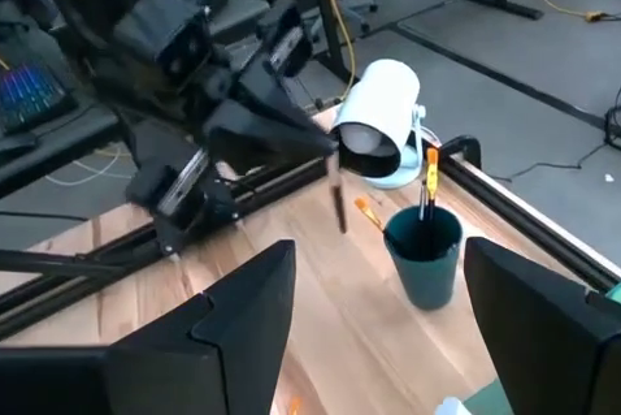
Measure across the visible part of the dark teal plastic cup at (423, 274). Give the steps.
Actual size ~ 9.8 cm
Edges: (423, 224), (423, 308)
Size in the image = 308 - 224 = 84 px
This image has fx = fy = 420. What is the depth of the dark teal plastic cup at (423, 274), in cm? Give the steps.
Distance from the camera = focal length * actual size / size in the image = 420 * 9.8 / 84 = 49.0 cm
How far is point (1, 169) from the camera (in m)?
0.818
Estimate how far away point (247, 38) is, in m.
1.037
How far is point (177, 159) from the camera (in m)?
0.271
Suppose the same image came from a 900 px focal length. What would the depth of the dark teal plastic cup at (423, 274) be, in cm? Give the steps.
Distance from the camera = focal length * actual size / size in the image = 900 * 9.8 / 84 = 105.0 cm
